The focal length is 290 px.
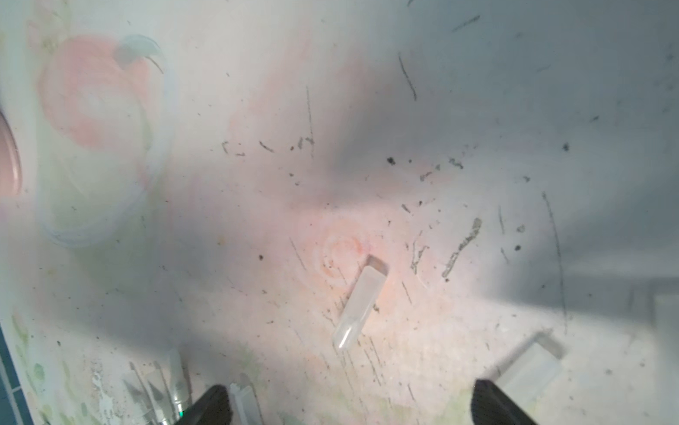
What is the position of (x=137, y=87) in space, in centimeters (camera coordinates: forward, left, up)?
(20.0, 13.5, 7.7)

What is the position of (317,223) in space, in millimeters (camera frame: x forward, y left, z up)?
(151, 11, -6)

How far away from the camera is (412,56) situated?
11.8cm

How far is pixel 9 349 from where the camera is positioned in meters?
0.480

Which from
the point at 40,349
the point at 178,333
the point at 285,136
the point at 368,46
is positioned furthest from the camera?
the point at 40,349

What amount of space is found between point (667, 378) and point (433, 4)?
147mm

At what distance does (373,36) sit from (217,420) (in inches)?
5.50

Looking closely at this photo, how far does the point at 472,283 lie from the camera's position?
0.120 m

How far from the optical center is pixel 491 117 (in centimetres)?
10.8

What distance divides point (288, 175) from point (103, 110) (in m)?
0.172

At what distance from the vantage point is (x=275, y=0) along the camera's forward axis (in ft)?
0.465

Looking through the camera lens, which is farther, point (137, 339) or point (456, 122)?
point (137, 339)

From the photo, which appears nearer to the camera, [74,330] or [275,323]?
[275,323]

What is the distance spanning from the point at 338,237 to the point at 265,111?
7.2cm

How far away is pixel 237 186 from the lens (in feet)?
0.566

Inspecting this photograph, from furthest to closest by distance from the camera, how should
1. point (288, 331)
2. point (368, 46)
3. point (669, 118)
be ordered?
point (288, 331) → point (368, 46) → point (669, 118)

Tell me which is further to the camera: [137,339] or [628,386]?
[137,339]

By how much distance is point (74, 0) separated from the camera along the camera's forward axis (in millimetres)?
216

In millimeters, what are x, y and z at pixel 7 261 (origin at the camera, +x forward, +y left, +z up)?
(394, 446, -61)

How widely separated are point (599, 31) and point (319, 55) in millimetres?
100

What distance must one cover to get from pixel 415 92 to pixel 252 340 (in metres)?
0.168

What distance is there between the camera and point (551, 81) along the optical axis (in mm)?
99

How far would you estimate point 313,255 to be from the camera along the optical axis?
6.13 inches
